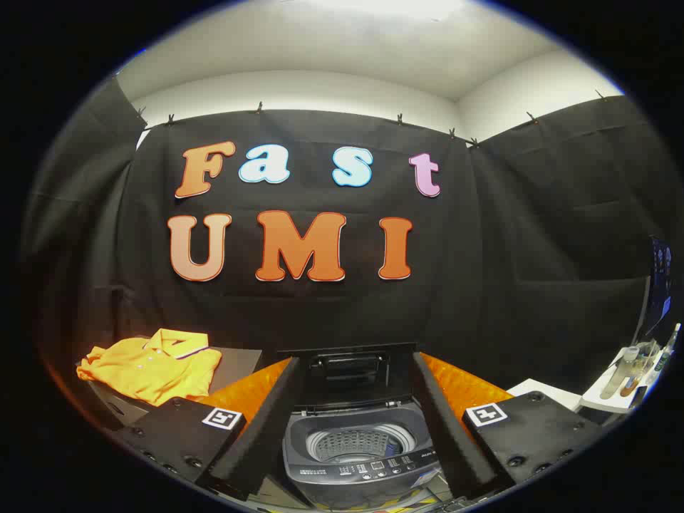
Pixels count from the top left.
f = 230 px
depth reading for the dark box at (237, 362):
42.6 cm
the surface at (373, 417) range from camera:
50.3 cm
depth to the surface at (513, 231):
101.9 cm
